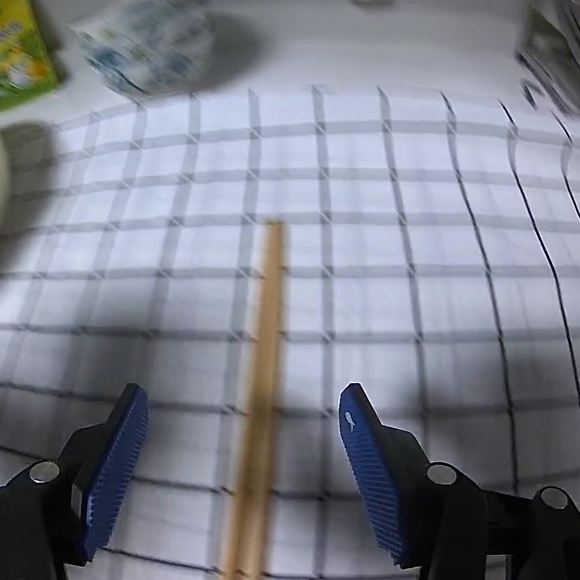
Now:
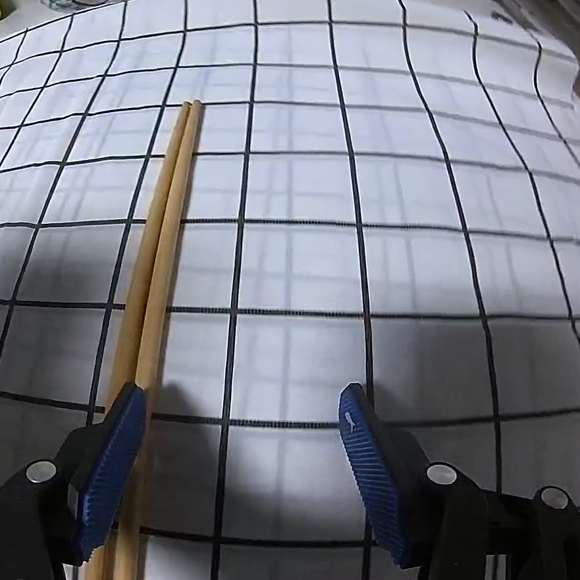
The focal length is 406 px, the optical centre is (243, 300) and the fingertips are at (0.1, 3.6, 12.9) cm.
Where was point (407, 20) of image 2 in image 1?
[452, 119]
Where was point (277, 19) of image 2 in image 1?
[335, 116]
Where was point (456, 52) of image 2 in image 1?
[495, 150]
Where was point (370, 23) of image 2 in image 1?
[419, 121]
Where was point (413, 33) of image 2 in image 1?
[458, 137]
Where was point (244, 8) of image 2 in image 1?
[306, 109]
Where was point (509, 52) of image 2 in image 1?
[542, 148]
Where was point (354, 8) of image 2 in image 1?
[406, 112]
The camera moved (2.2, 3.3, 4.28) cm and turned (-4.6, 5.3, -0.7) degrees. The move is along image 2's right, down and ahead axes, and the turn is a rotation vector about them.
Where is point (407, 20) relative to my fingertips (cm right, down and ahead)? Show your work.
Match in image 1: (452, 119)
Lens distortion: too large to triangulate
Depth ≈ 19.2 cm
Right of the camera ≈ 10.2 cm
Down from the camera ≈ -17.4 cm
Offset = (right, down, depth) − fingertips = (10.2, -17.4, 19.2) − (0.1, 3.6, 12.9) = (10.1, -21.0, 6.3) cm
If I closed now, would that point be between the fingertips? no
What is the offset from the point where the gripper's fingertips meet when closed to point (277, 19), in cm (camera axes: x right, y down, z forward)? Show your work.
Match in image 1: (335, 116)
Lens distortion: too large to triangulate
Depth ≈ 21.0 cm
Right of the camera ≈ 2.1 cm
Down from the camera ≈ -17.7 cm
Offset = (right, down, depth) − fingertips = (2.1, -17.7, 21.0) − (0.1, 3.6, 12.9) = (2.0, -21.3, 8.1) cm
If I closed now, would that point be between the fingertips? no
